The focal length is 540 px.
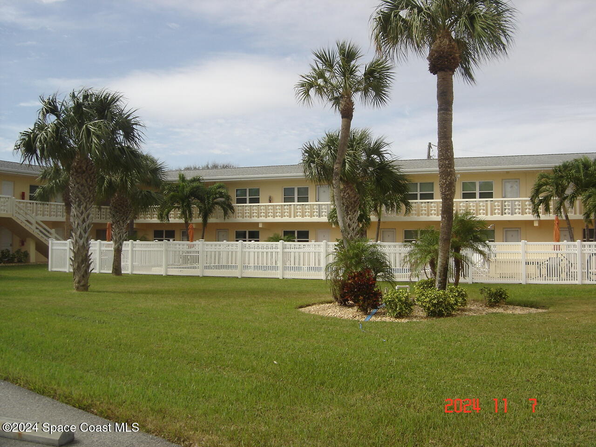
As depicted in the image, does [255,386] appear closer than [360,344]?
Yes

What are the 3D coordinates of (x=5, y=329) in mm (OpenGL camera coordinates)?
(-5102, -1855, -9469)

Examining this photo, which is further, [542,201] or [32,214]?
[32,214]

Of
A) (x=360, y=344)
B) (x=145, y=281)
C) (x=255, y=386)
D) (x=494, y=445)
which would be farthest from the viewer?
(x=145, y=281)

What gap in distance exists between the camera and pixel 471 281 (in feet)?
65.2

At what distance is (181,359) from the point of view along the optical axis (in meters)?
7.42

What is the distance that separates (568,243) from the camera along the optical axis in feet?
61.4

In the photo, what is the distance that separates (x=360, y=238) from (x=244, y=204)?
17.7 meters

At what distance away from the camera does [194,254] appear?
81.7 ft

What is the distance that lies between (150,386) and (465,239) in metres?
10.2

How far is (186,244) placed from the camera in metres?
25.0

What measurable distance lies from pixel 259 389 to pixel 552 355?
4.25 meters

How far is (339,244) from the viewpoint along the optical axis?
16.6m

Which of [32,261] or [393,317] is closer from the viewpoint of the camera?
[393,317]

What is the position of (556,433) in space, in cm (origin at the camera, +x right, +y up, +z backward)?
(230, -187, -484)

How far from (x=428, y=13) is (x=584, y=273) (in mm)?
11328

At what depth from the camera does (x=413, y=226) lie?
3081 cm

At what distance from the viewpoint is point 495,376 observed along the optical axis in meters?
6.52

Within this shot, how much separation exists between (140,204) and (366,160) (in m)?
11.9

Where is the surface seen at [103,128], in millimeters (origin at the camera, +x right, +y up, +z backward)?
(-5855, 2868, -16359)

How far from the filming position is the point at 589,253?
18484 mm

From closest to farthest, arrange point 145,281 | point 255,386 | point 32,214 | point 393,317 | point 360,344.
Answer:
point 255,386 < point 360,344 < point 393,317 < point 145,281 < point 32,214

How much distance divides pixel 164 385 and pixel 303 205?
83.5 ft
